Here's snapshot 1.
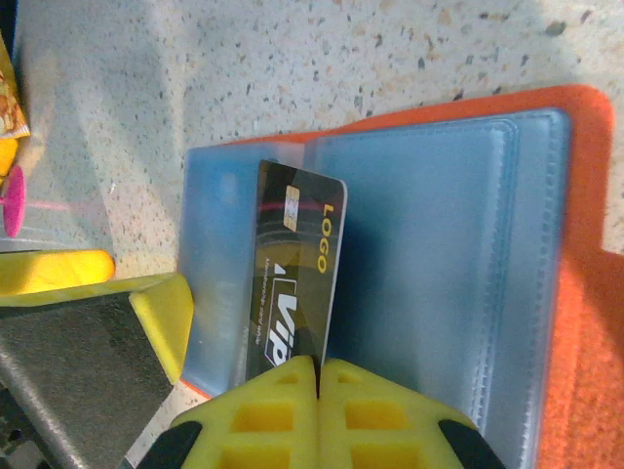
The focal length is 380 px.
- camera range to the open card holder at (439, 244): 3in
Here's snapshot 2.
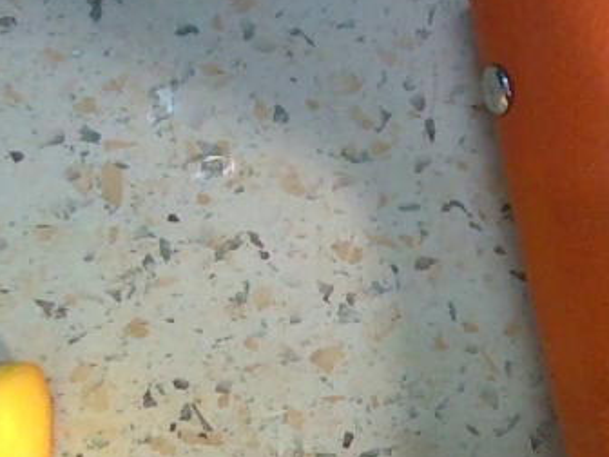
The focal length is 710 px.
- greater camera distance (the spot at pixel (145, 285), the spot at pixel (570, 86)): The spot at pixel (145, 285)
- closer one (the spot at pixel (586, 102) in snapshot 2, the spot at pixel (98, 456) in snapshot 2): The spot at pixel (586, 102) in snapshot 2
